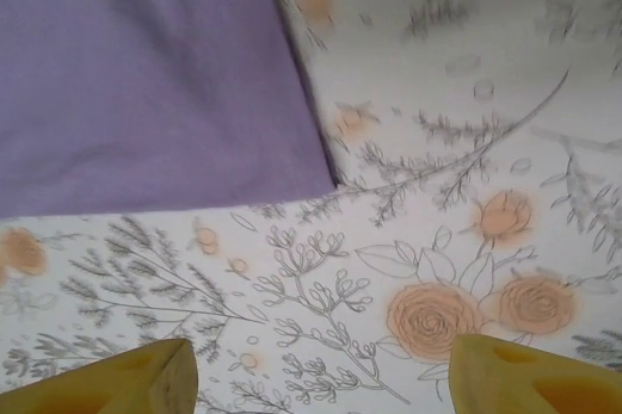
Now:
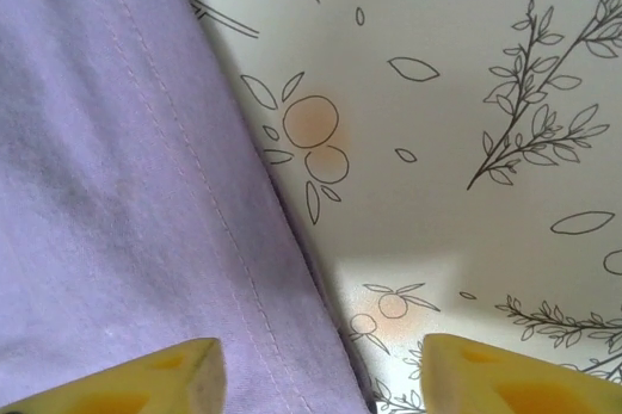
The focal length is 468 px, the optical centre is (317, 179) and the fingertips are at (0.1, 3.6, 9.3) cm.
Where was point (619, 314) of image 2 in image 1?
[480, 121]
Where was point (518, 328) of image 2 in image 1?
[425, 131]
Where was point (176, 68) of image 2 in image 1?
out of view
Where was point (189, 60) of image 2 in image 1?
out of view
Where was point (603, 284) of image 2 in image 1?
[473, 103]
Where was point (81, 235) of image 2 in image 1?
[160, 64]
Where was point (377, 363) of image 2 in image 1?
[340, 158]
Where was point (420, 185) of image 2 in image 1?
[372, 39]
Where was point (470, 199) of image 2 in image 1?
[400, 48]
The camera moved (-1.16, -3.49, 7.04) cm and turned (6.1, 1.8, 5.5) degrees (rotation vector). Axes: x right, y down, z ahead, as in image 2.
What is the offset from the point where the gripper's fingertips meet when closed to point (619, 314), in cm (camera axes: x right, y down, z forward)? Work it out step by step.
Same point in image 1: (480, 121)
Lens distortion: small
Without the rotation = (480, 121) rotated by (-6.1, -1.8, -5.5) degrees = (459, 157)
Parallax in x = 459 - 619 = -160 px
Pixels from centre = 459 - 317 = 142 px
Depth = (focal length * move right - pixels from centre * move ahead) / parallax = (468 * (-1.16) - 142 * 7.04) / (-160) = (-542.88 - 999.68) / (-160) = -1542.56 / (-160) = 9.6 cm
Right of the camera = (x - centre x) * depth / focal length = (619 - 317) * 9.6 / 468 = 6.2 cm
Down from the camera = (y - centre y) * depth / focal length = (314 - 179) * 9.6 / 468 = 2.8 cm
Offset = (right, down, depth) - fingertips = (6.2, 2.8, 9.6) - (0.1, 3.6, 9.3) = (6.1, -0.8, 0.3) cm
Between the fingers? no
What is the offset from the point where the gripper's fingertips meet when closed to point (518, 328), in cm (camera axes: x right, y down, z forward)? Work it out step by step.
Same point in image 1: (425, 131)
Lens distortion: small
Without the rotation = (425, 131) rotated by (-6.1, -1.8, -5.5) degrees = (406, 172)
Parallax in y = 172 - 328 = -156 px
Pixels from centre = 172 - 179 = -7 px
Depth = (focal length * move down - pixels from centre * move ahead) / parallax = (468 * (-3.49) - (-7) * 7.04) / (-156) = (-1633.32 - (-49.28)) / (-156) = -1584.04 / (-156) = 10.2 cm
Right of the camera = (x - centre x) * depth / focal length = (518 - 317) * 10.2 / 468 = 4.4 cm
Down from the camera = (y - centre y) * depth / focal length = (328 - 179) * 10.2 / 468 = 3.2 cm
Offset = (right, down, depth) - fingertips = (4.4, 3.2, 10.2) - (0.1, 3.6, 9.3) = (4.3, -0.4, 0.9) cm
Between the fingers? maybe
